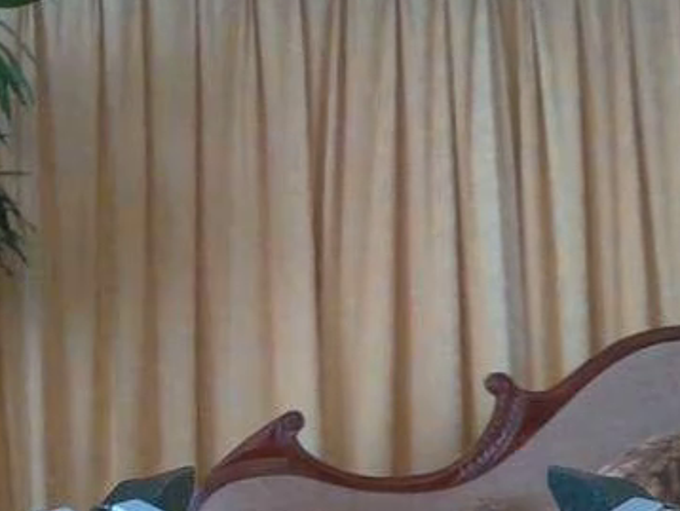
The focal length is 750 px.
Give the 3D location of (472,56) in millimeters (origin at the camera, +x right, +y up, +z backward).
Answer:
(453, 681, -2620)

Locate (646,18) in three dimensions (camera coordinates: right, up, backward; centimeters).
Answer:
(109.1, 84.2, -271.8)

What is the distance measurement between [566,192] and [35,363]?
1.88 metres

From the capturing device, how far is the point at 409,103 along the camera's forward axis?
8.560 ft

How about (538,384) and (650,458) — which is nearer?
(650,458)

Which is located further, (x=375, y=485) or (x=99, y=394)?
(x=99, y=394)

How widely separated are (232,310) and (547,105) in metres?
1.30

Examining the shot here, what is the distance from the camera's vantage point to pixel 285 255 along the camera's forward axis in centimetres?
251.3

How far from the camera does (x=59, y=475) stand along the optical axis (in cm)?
237.7

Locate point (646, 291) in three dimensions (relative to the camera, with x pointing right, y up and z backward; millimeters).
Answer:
(1071, -128, -2609)

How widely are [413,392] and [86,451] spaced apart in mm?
1101

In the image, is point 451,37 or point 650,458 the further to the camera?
point 451,37

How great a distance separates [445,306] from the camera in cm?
251.0

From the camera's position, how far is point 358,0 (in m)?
2.64

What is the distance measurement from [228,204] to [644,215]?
1.45m

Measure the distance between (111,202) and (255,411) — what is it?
846 mm

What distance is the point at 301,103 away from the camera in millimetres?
2572

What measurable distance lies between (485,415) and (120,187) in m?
1.43

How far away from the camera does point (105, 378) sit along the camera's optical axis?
2440 millimetres

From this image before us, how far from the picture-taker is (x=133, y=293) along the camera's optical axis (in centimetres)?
247.4

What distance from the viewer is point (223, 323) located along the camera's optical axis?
8.175 ft
